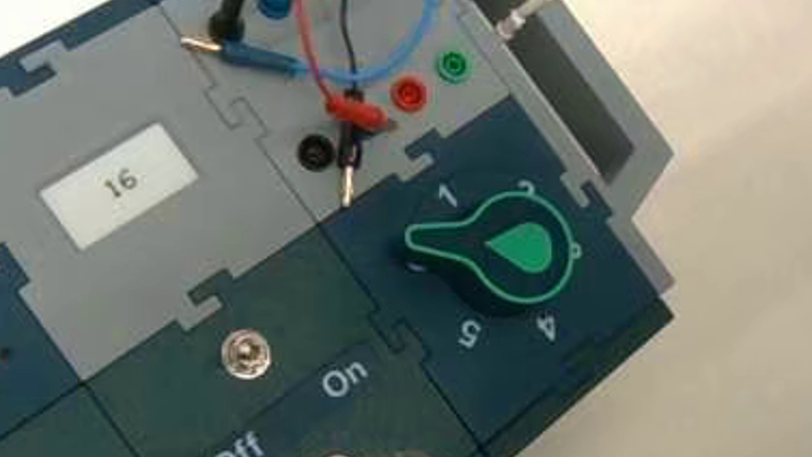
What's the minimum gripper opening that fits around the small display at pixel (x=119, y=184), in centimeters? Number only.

2.5

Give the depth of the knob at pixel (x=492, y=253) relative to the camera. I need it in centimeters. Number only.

33.2

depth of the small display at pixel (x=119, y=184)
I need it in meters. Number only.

0.325

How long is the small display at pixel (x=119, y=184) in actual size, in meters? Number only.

0.048

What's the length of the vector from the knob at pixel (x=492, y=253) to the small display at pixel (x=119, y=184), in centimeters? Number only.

13.3

